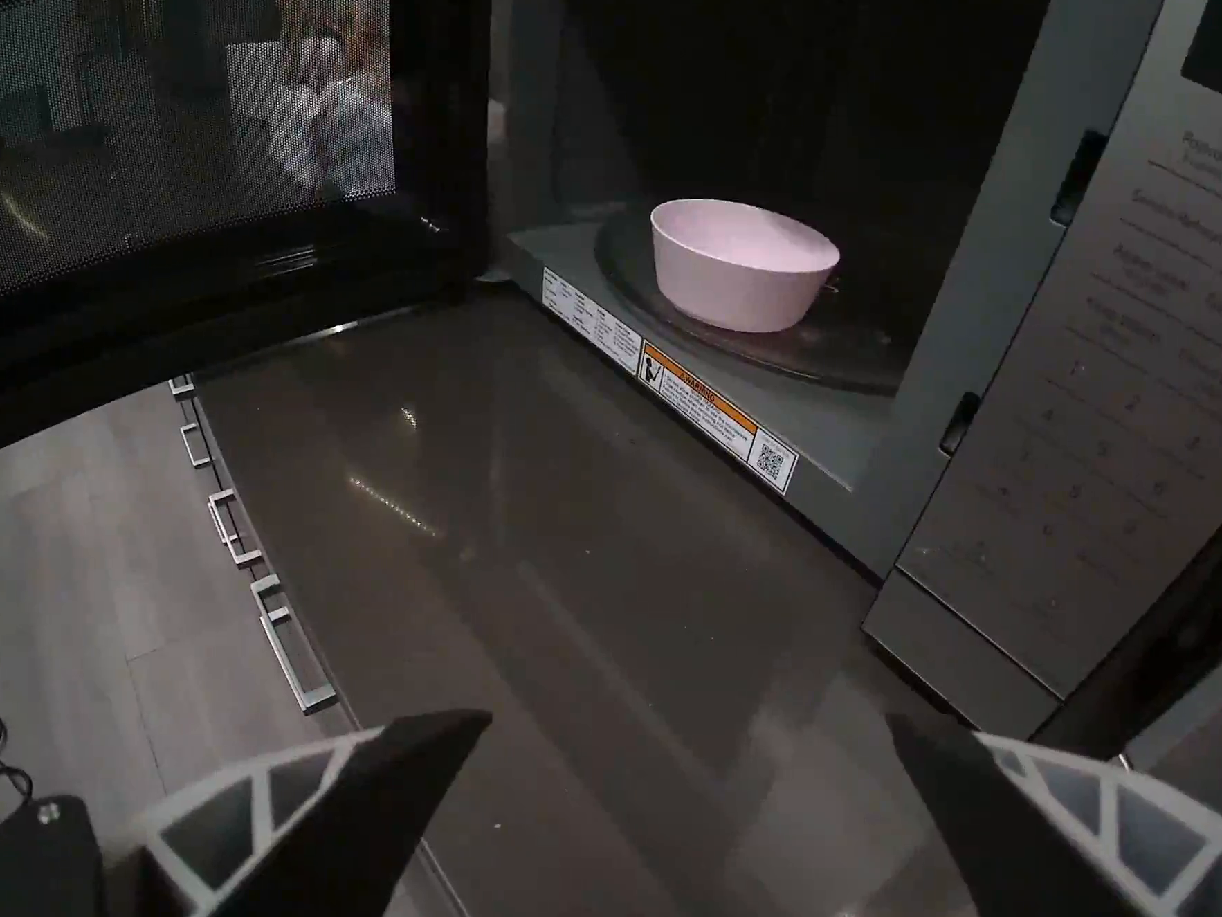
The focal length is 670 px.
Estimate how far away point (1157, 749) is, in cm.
22.1
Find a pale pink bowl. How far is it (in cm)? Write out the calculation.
Pixel: (744, 269)
Endpoints: (653, 242), (818, 290)
Size in pixels = √((818 - 653)² + (290 - 242)²) = 172 px
Actual size ≈ 10.1 cm
Depth = focal length · actual size / size in pixels = 670 · 10.1 / 172 = 39.3 cm
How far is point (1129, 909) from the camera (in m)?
0.060
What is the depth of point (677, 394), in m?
0.409
